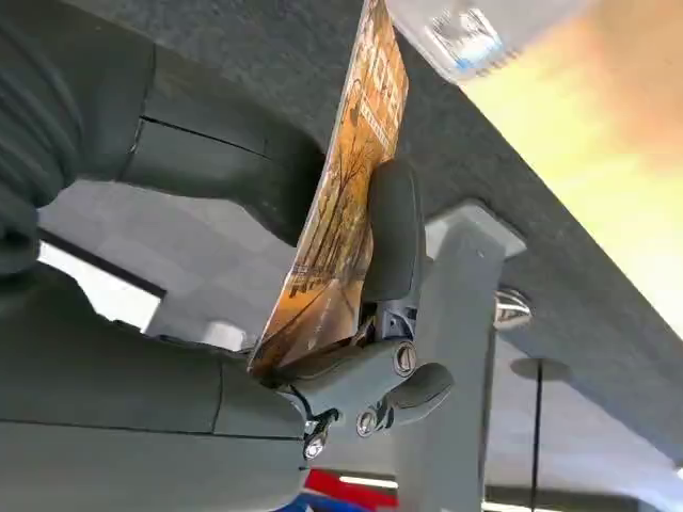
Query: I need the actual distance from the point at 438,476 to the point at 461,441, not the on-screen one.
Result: 125 millimetres
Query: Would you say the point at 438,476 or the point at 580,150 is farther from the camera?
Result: the point at 438,476
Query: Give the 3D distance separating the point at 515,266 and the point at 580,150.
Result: 1457 millimetres
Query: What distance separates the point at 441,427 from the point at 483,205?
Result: 662 millimetres
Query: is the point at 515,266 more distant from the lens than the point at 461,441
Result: yep
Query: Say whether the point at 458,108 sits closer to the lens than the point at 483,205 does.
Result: yep
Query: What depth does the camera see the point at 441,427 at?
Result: 1151 millimetres
